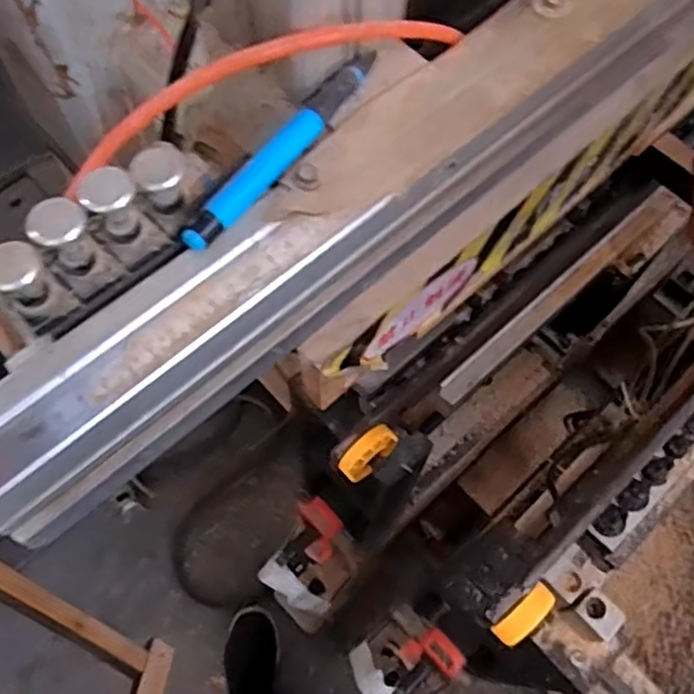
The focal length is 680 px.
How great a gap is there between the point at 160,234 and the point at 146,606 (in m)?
1.363

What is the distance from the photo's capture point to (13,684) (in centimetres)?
135.6

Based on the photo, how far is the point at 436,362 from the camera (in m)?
0.534

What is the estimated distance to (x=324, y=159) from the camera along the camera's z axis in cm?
28.7

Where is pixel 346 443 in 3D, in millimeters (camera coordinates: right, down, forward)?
(0, 72, 508)

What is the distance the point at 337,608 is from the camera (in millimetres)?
1385

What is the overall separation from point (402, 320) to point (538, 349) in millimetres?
642

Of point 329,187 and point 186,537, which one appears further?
point 186,537

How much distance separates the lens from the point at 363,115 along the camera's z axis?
29.8 centimetres

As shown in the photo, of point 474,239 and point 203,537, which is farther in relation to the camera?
point 203,537

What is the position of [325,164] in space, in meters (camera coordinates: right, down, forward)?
(-0.009, -0.077, 0.287)

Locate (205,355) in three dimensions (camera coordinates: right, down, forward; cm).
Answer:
(-5.8, 0.3, 28.0)

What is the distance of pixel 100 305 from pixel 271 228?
2.90 inches

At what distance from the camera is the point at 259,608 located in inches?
53.81

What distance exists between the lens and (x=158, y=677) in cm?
66.1

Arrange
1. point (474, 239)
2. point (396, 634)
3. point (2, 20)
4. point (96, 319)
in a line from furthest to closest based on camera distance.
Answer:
1. point (396, 634)
2. point (2, 20)
3. point (474, 239)
4. point (96, 319)

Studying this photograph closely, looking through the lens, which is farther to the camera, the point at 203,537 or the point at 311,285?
the point at 203,537

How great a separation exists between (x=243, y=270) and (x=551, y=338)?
0.804 m

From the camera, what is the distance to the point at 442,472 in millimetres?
1003

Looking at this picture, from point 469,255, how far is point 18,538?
0.306 m

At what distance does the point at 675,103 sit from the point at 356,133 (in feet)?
1.321

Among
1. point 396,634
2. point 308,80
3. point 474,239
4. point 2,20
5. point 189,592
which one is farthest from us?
point 189,592

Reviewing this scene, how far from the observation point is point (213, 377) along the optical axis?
304 millimetres
